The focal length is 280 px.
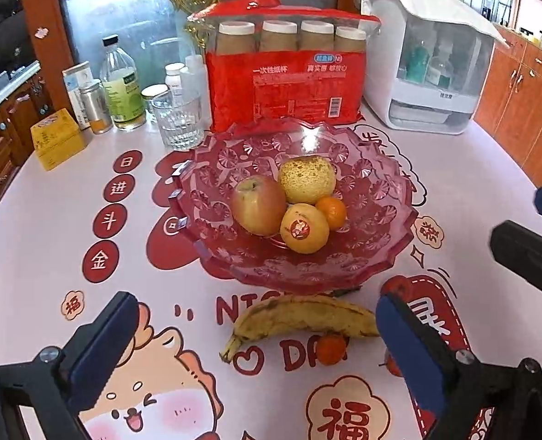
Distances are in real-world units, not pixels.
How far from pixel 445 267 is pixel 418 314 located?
0.283ft

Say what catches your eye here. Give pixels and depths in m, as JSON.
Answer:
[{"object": "red bowl", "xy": [375, 253], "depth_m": 0.264}, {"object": "banana", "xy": [304, 317], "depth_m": 0.245}, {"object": "apple", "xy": [258, 205], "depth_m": 0.300}, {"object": "table", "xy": [26, 294], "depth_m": 0.262}]

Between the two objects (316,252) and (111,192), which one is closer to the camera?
(316,252)

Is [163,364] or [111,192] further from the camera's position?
[111,192]

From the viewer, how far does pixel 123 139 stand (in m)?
0.49

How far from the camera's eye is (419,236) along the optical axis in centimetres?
34.8

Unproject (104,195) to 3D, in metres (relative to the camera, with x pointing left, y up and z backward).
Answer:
(0.259, 0.038, -0.385)

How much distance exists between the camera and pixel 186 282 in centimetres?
29.8

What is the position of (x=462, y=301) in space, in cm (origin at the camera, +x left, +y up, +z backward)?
(-24.0, -10.1, -28.3)

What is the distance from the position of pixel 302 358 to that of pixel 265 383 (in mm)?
44

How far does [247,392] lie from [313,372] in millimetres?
65

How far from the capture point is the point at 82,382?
0.06m

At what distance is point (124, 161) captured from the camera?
0.44 metres

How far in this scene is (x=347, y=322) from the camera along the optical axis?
24.3cm

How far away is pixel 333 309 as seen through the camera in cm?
24.7

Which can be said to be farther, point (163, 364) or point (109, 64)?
point (109, 64)

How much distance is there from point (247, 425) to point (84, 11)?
757 mm

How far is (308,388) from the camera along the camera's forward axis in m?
0.23
